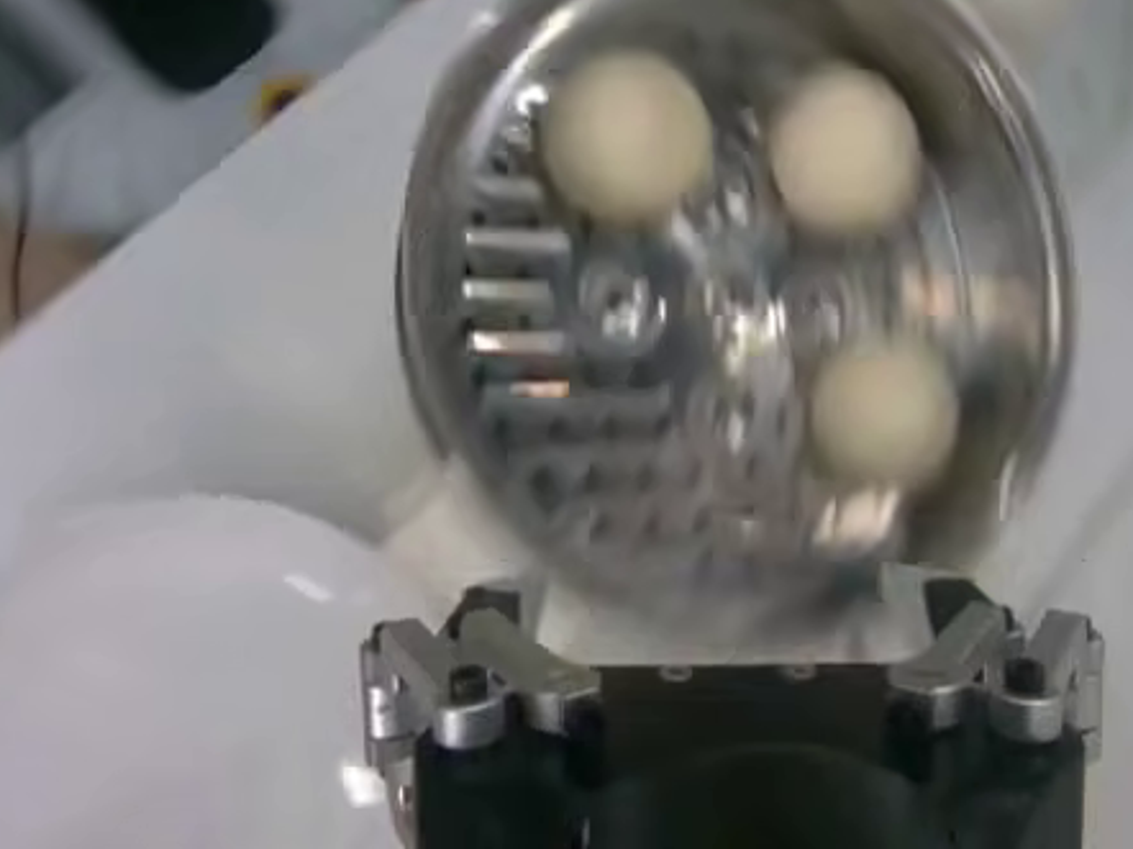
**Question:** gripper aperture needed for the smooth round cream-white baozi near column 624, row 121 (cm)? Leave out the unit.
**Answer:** 7.4

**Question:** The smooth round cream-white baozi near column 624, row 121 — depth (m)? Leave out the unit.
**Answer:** 0.355

